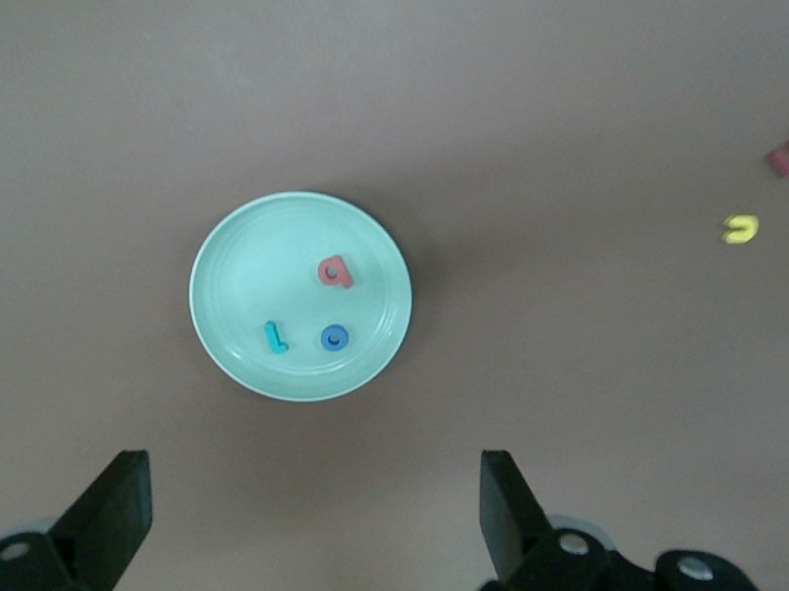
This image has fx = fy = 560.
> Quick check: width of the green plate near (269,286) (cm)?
19.8 centimeters
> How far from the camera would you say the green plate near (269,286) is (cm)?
51.9 centimeters
